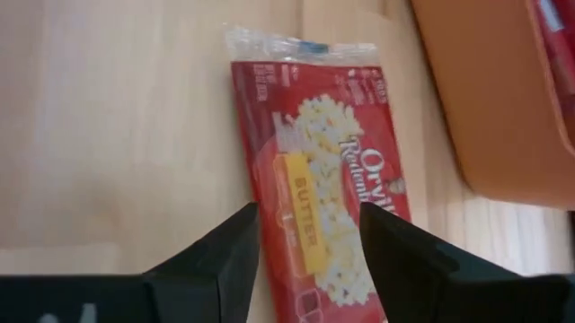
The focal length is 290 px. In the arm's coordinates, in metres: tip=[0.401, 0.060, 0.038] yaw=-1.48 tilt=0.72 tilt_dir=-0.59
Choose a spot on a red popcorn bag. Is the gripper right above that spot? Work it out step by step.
Red popcorn bag: at (310, 88)
Where the gripper would land: (278, 213)
Offset right in the image ≈ 0.020 m
Offset up in the image ≈ 0.066 m
Image right, in the arm's axes = (cos(yaw), sin(yaw)) = (cos(-1.48), sin(-1.48)) = (0.091, -0.996)
Image up, in the arm's axes = (-sin(yaw), cos(yaw)) = (0.996, 0.091)
Move = offset right · image right + offset up · image up = 0.020 · (0.091, -0.996) + 0.066 · (0.996, 0.091) = (0.068, -0.014) m
New position = tip + move = (0.401, 0.060) + (0.068, -0.014) = (0.469, 0.046) m
Distance to move = √(0.068² + (-0.014)²) = 0.069 m
Lined up (within 0.02 m)? 0.069 ≥ 0.02, so no
